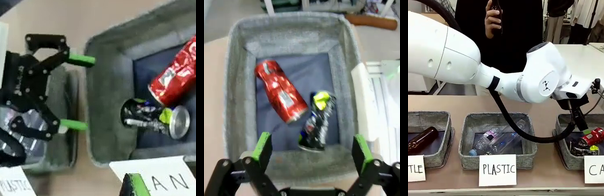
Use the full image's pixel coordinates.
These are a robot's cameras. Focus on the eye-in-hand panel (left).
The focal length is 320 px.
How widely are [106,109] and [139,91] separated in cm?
6.7

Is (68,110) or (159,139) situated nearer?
(159,139)

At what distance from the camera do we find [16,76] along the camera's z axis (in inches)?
15.72

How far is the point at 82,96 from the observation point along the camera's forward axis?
68.4cm

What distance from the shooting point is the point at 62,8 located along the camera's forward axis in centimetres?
79.3

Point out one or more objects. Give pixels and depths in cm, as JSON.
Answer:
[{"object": "red can", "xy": [186, 68], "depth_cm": 47.2}, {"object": "dark can", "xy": [148, 114], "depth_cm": 50.5}]

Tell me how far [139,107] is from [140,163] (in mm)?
103

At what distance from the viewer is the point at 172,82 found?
0.482 meters

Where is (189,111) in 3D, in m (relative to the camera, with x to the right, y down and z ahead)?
(0.146, 0.021, 0.500)

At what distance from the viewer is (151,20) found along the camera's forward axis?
494 millimetres

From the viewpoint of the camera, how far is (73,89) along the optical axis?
2.261ft

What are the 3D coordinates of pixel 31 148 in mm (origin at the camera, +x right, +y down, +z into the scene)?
(-156, 120, 740)

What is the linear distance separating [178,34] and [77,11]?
30.6cm

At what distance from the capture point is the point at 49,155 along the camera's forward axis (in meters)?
0.599

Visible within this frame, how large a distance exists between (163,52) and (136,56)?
5.3 centimetres

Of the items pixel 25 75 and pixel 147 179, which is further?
pixel 147 179

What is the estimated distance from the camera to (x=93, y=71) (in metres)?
0.561

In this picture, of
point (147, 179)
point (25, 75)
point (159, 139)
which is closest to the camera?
point (25, 75)
